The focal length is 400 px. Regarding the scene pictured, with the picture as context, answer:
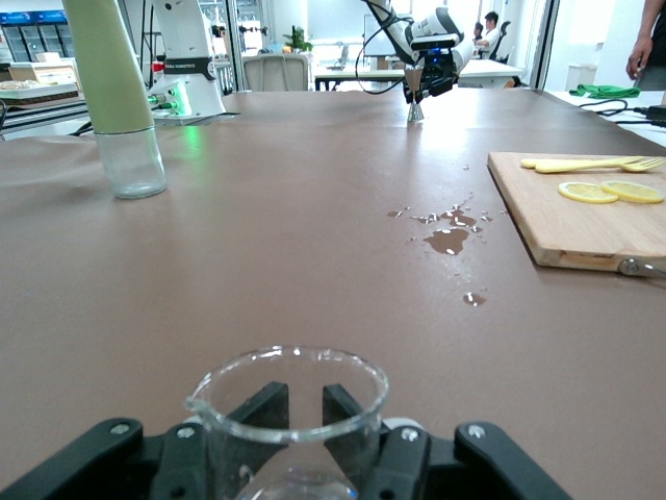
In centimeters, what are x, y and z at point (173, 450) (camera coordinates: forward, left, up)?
(9.9, 4.0, -4.9)

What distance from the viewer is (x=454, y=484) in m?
0.095

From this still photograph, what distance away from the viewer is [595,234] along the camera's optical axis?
1.132 feet

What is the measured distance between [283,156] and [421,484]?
640 millimetres

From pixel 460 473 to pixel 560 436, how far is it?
12.6 centimetres

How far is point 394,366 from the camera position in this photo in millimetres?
236

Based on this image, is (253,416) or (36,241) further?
(36,241)

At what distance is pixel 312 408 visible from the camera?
0.147 meters

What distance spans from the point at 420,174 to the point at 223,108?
2.329 ft

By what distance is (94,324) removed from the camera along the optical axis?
28.0cm

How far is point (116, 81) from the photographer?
0.457 meters

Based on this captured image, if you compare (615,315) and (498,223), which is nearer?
(615,315)

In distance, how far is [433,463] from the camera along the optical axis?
0.102m

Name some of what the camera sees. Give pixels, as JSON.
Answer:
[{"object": "glass beaker", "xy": [288, 417]}]

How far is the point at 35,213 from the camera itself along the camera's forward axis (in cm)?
48.0

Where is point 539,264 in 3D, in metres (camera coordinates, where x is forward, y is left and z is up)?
(0.332, -0.169, -0.010)

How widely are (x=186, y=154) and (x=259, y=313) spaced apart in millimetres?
531

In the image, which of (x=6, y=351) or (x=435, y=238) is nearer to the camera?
(x=6, y=351)
